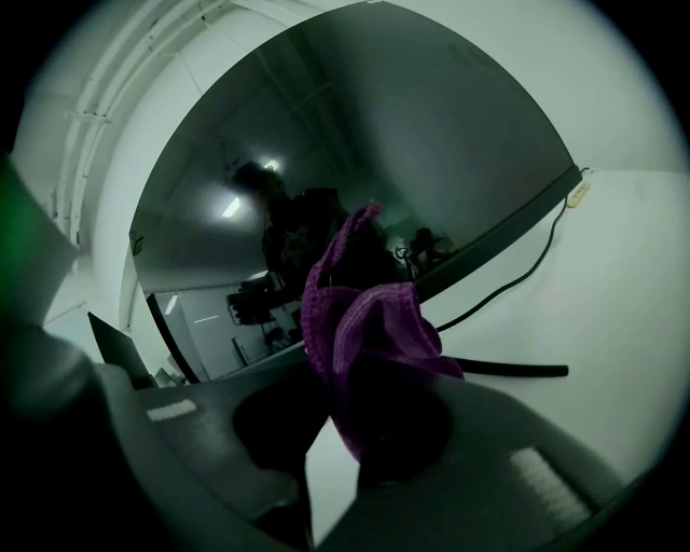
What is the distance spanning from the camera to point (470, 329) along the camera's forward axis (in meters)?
0.164

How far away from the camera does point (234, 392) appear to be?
0.166 feet

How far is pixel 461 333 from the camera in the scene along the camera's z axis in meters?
0.168

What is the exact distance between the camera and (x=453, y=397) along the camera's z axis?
0.050 meters

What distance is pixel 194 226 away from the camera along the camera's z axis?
141 mm
